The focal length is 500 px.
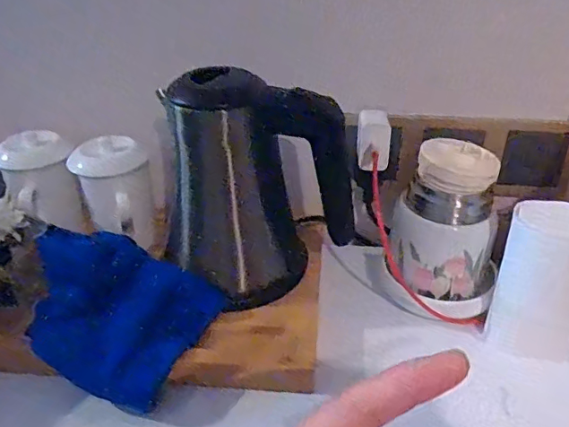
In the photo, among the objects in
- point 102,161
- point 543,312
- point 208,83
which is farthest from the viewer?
point 102,161

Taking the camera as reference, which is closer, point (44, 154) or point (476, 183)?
point (476, 183)

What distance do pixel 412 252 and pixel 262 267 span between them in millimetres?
144

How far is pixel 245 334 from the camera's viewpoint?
0.436 meters

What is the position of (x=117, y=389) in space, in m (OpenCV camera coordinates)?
(-0.144, 0.152, 0.430)

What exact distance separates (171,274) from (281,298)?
0.109 metres

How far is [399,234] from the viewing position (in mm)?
492

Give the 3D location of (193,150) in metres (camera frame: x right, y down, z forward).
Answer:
(-0.080, -0.056, 0.440)

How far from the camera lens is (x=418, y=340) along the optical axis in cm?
47.0

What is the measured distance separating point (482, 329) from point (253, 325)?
0.221m

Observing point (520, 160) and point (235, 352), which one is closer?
point (235, 352)

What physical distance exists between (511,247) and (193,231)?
11.43 inches

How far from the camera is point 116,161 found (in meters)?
0.518

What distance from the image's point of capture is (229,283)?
0.480m

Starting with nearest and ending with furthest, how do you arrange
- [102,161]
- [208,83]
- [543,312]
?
[208,83]
[543,312]
[102,161]

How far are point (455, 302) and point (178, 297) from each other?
0.262 metres

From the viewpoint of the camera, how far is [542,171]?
52.8cm

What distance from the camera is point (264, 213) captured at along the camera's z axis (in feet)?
1.552

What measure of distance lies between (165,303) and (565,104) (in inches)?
17.79

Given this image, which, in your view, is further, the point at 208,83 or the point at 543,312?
the point at 543,312

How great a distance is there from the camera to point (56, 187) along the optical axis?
0.550m

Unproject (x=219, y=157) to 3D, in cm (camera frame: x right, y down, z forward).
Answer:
(-5.7, -5.0, 44.4)

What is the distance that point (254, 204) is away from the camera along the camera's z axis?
1.533 feet
